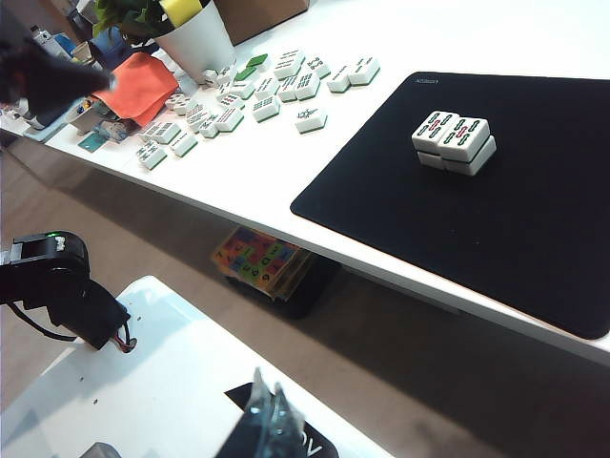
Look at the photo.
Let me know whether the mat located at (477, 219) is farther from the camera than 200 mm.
yes

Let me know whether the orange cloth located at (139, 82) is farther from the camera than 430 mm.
yes

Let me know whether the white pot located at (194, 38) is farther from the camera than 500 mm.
yes

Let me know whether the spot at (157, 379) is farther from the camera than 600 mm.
no

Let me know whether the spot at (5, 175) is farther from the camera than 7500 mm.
no

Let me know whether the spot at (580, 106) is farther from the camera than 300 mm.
yes

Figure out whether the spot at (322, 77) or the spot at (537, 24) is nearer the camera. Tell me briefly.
the spot at (537, 24)

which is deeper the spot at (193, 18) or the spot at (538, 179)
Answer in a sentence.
That would be the spot at (193, 18).

